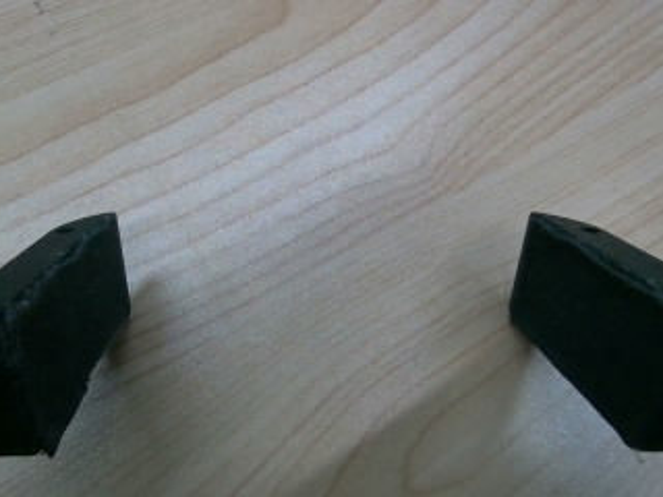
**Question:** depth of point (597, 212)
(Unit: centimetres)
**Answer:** around 12 centimetres

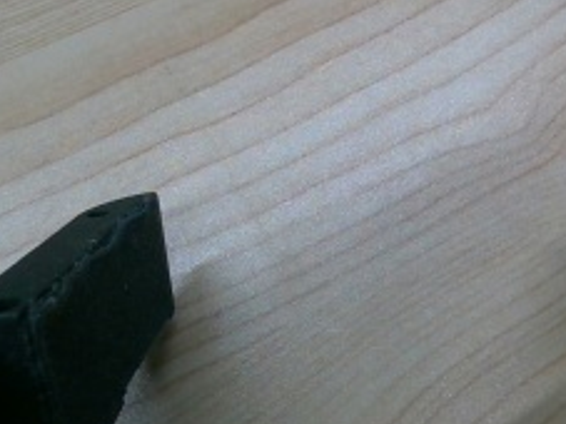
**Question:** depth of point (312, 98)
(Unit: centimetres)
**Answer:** around 12 centimetres

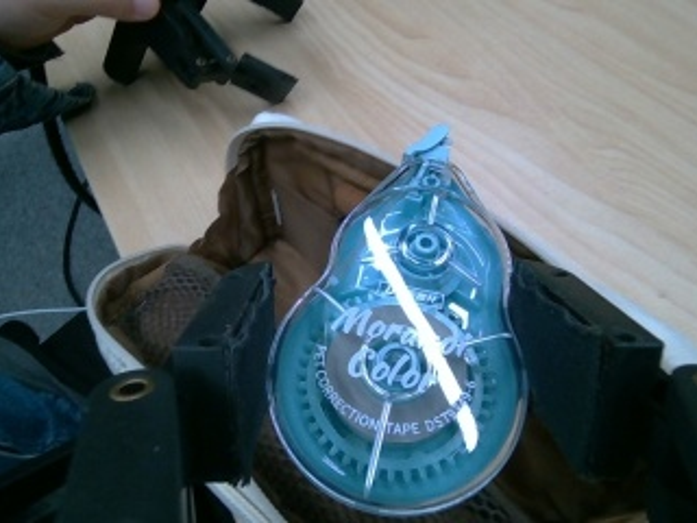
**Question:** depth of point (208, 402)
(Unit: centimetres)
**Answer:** around 7 centimetres

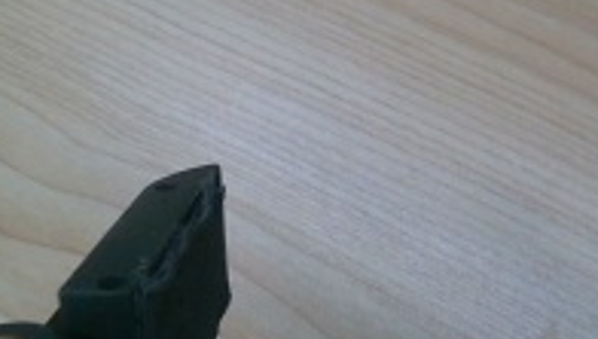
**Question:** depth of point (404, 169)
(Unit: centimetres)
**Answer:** around 16 centimetres

